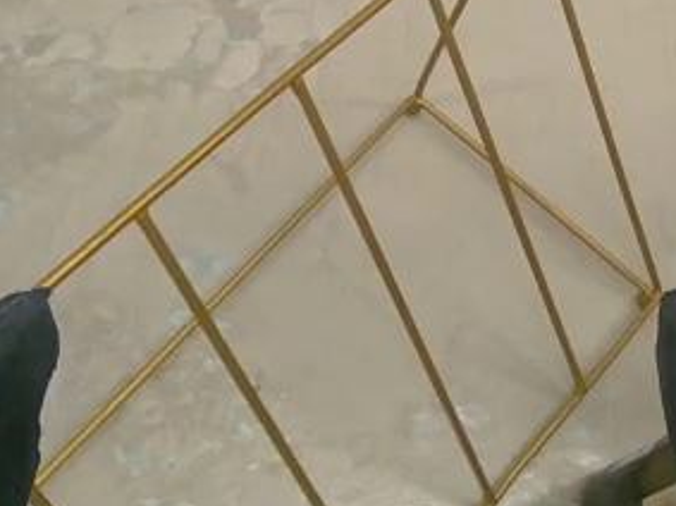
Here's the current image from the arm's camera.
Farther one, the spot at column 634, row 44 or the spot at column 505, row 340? The spot at column 634, row 44.
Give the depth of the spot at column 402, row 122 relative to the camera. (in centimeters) The spot at column 402, row 122 sits about 65.7cm away.
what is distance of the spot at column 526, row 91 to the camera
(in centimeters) It's roughly 68.9cm from the lens.
